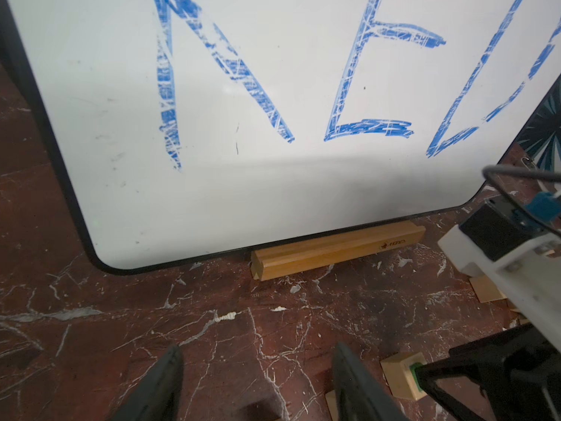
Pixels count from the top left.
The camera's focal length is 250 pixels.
distance the spot at pixel <540, 58> to the wooden stand near <337, 251>	23.3 cm
the wooden stand near <337, 251> depth	23.9 cm
est. distance the spot at pixel <375, 145> to the spot at pixel <435, 371>	17.2 cm
the spot at pixel <103, 14>-the spot at pixel <540, 58> closer to camera	the spot at pixel <103, 14>
the spot at pixel <122, 360> camera range	19.1 cm
the spot at pixel <312, 370> vs the spot at pixel <435, 371> depth delta	3.4 cm
farther from lens, the spot at pixel <375, 145> or the spot at pixel <551, 266>	the spot at pixel <375, 145>
